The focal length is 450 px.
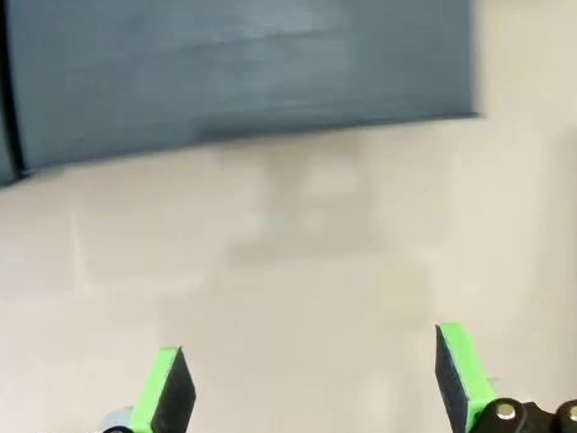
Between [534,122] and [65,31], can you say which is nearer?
[65,31]

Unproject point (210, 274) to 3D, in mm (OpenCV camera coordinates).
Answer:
(-44, 33, 254)

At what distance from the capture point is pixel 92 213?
25.2cm

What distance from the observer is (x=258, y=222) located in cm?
25.3

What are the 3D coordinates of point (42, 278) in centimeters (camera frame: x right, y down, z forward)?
(-15.4, 3.8, 25.4)

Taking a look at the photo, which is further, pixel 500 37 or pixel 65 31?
pixel 500 37

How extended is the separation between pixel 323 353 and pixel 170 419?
0.512ft

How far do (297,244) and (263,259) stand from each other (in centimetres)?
2.1

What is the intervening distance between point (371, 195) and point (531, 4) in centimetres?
17.2

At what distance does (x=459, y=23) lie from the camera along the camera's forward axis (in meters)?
0.18

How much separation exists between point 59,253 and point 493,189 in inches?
10.49

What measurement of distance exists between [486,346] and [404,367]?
5.5 cm

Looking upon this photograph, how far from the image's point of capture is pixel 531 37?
0.25m

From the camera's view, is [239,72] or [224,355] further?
[224,355]

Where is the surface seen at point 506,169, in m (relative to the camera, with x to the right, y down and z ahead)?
(0.132, -0.029, 0.252)

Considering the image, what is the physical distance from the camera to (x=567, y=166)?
25.2 cm

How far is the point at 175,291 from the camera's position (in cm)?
25.5

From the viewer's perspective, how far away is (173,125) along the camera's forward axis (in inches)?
7.32

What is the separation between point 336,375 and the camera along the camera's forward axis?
0.26 meters

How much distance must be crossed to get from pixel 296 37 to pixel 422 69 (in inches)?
2.18

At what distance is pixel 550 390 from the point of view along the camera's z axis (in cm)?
26.0
